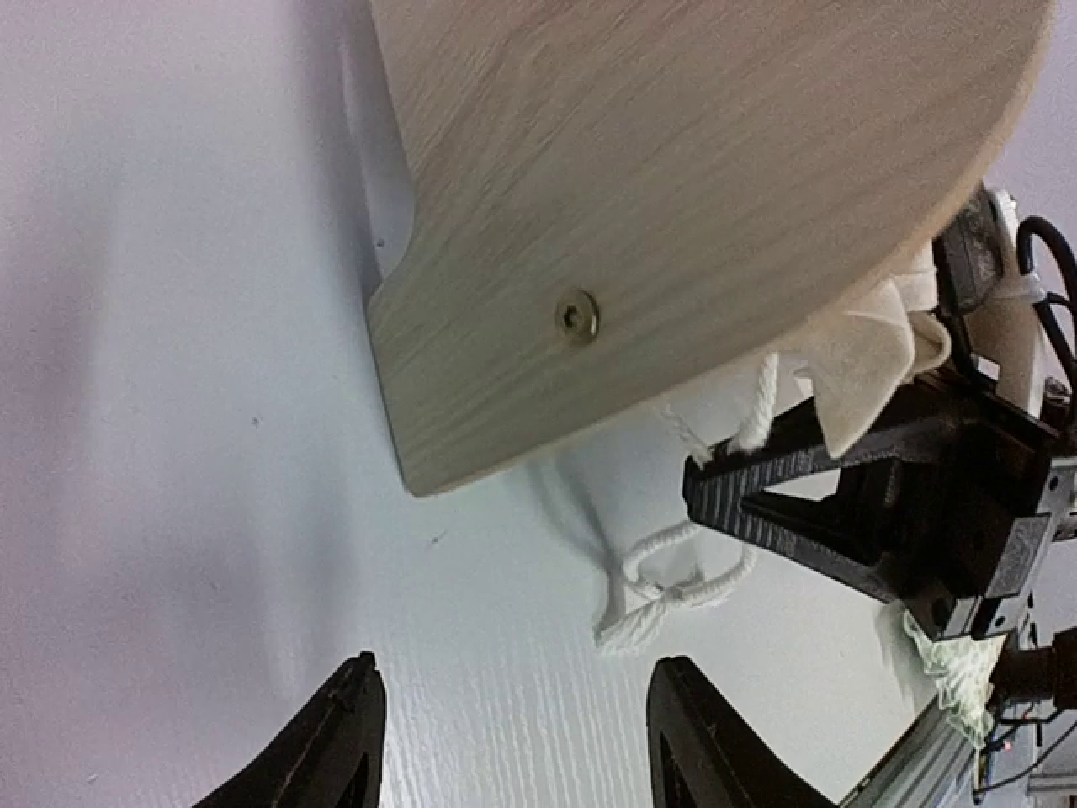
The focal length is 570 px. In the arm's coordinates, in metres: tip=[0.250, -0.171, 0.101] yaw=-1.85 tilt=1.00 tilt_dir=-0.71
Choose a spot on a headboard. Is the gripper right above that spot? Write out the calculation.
Headboard: at (673, 221)
Spot straight below the gripper: (360, 662)
Error right in the image ~ 0.005 m
Error up in the image ~ 0.077 m
Image right, in the arm's axes = (cos(yaw), sin(yaw)) = (cos(-1.85), sin(-1.85)) = (-0.276, -0.961)
Image up, in the arm's axes = (-sin(yaw), cos(yaw)) = (0.961, -0.276)
Move = error right * image right + error up * image up = 0.005 * (-0.276, -0.961) + 0.077 * (0.961, -0.276) = (0.073, -0.026) m
New position = tip + move = (0.250, -0.171) + (0.073, -0.026) = (0.323, -0.197) m
Length of the move = sqrt(0.073**2 + (-0.026)**2) = 0.077 m
Lined up (within 0.02 m)? 0.077 >= 0.02, so no
